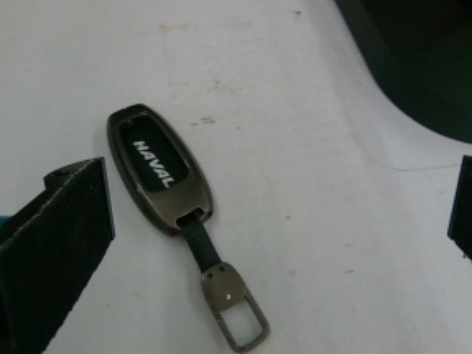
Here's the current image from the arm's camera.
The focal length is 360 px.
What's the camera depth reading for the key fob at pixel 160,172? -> Close to 7.8 inches.
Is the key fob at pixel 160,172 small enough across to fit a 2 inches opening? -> Yes.
